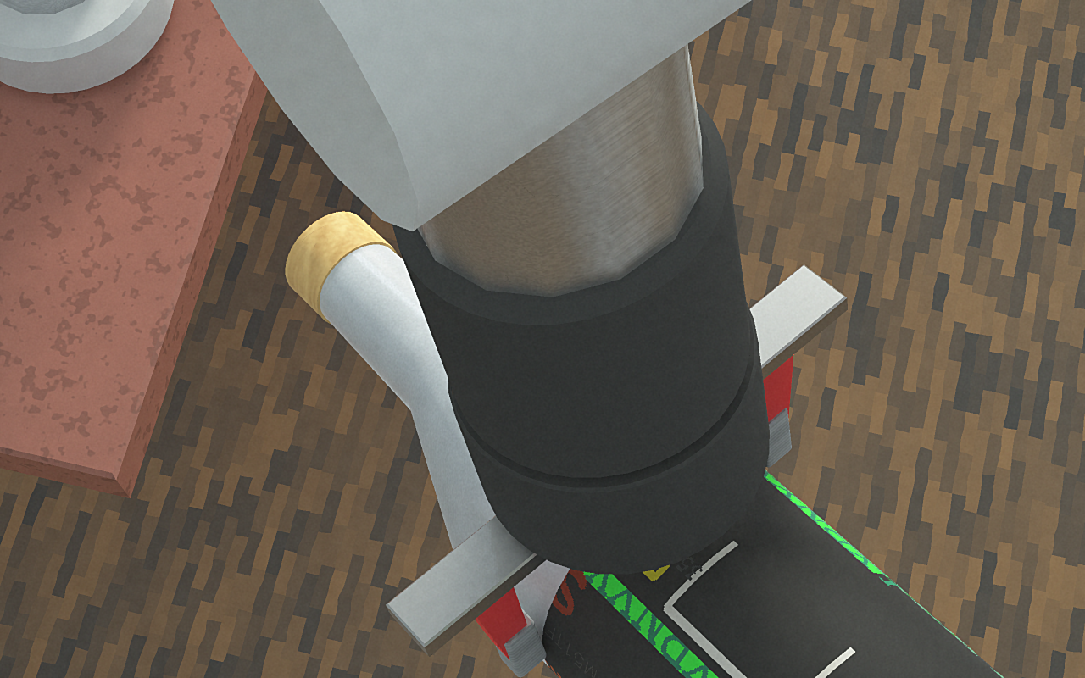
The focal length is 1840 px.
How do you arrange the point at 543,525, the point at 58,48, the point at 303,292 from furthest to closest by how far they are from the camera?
the point at 58,48 → the point at 303,292 → the point at 543,525

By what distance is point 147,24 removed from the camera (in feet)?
2.60

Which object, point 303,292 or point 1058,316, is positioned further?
point 1058,316

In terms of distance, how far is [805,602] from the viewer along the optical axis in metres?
0.43

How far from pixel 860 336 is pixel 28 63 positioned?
87.4cm

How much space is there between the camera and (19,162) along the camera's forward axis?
79.0 cm

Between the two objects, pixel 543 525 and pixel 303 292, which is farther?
pixel 303 292

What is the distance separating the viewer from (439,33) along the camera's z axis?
0.852 ft

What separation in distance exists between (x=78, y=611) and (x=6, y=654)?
62 mm

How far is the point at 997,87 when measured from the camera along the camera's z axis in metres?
1.58

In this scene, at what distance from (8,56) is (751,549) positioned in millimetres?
465

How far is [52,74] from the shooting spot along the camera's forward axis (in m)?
0.78

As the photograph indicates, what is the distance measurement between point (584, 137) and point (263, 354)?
121.7cm

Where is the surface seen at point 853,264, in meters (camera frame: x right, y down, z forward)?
(0.257, -0.061, 1.522)

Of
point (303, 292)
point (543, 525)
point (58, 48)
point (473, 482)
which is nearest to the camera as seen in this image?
point (543, 525)

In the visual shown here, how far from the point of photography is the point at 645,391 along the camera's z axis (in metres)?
0.36

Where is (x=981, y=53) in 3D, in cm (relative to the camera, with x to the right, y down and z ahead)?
(38.1, -24.8, 159.4)

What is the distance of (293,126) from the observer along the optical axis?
1.57 meters

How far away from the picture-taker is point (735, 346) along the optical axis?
37.6 centimetres

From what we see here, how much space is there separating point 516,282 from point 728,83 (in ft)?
4.20

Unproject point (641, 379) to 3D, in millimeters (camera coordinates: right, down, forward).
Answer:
(19, 8, 355)

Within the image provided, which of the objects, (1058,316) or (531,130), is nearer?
(531,130)

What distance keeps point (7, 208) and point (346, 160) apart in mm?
519
